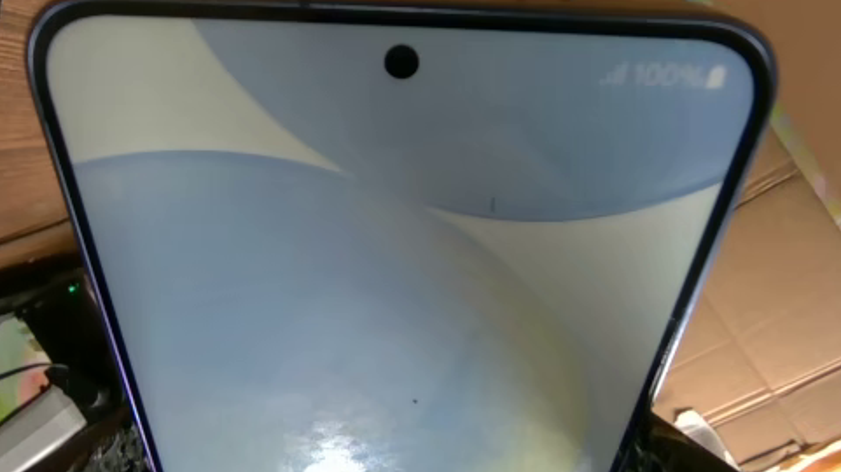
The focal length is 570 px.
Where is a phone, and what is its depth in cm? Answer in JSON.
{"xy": [401, 182], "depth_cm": 6.4}
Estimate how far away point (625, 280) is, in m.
0.071
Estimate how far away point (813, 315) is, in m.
0.881
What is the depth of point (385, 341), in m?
0.076
